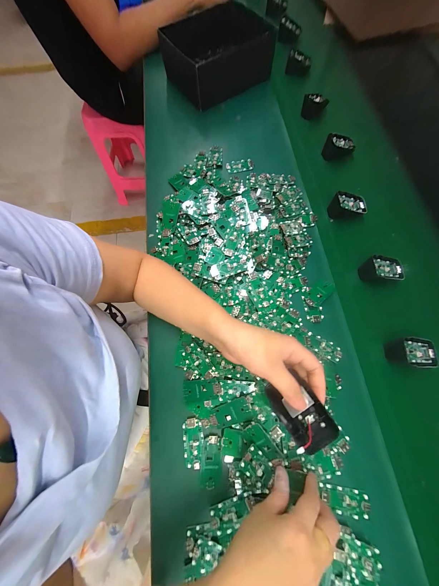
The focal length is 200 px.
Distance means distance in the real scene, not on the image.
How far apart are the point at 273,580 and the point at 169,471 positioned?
16.4cm

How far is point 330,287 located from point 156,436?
38.0 centimetres

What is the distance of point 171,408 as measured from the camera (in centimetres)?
31.5

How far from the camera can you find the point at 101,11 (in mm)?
517

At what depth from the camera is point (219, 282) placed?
1.159 feet

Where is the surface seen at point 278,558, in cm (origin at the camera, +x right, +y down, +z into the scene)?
(5.5, 24.8, 18.8)

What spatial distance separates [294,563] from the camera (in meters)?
0.19

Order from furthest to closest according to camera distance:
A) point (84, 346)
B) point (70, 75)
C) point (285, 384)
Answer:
point (70, 75)
point (285, 384)
point (84, 346)

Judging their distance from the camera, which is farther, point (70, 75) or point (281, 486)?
point (70, 75)

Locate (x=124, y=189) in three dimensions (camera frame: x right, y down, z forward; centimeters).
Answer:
(-59.8, -65.4, 126.6)

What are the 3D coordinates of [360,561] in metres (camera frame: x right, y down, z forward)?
(0.178, 0.337, 0.253)

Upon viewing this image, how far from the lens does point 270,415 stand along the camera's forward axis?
28.5 cm

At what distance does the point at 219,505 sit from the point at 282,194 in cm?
53.3

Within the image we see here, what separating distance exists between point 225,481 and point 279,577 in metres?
0.11

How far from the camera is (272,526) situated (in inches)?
8.09

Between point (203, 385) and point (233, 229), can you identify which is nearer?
point (203, 385)

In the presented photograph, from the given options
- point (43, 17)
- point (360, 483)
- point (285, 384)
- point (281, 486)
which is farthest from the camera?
point (43, 17)

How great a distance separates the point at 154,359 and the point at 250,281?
8.33 inches

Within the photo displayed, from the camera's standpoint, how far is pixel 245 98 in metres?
0.56

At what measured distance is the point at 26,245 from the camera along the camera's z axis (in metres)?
0.16

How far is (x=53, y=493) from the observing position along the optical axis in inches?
5.78

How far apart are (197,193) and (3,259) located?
0.34 metres

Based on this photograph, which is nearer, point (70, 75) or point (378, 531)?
point (378, 531)
